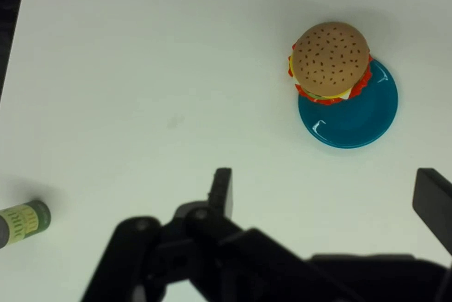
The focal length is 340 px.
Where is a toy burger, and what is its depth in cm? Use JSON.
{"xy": [331, 59], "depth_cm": 29.0}
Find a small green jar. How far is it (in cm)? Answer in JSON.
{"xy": [15, 224], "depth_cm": 40.0}
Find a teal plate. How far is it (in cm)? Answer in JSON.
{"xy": [356, 121], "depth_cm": 35.4}
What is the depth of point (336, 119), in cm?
35.8
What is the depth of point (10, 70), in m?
0.45
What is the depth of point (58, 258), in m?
0.45
